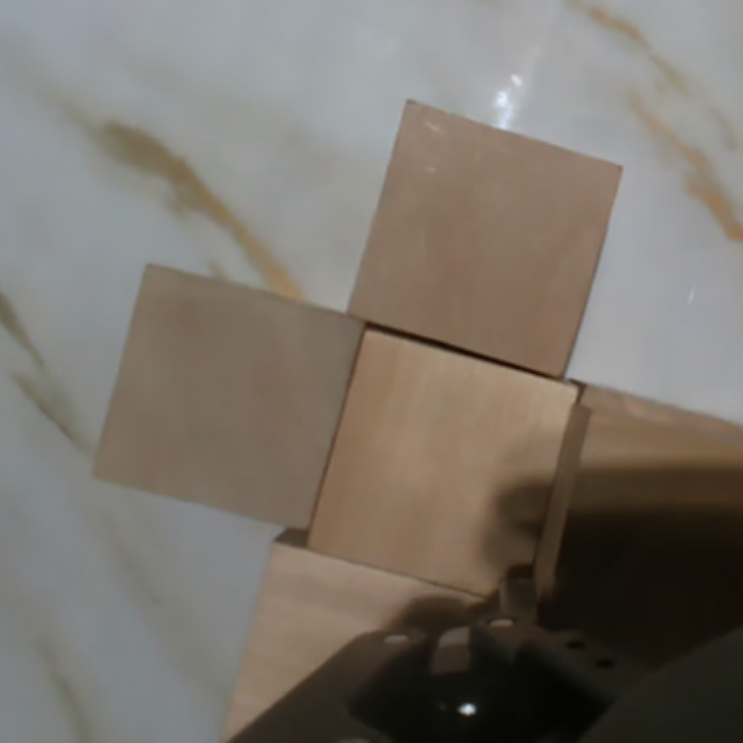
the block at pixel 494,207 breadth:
5.8 cm.
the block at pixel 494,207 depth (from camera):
23.9 cm.
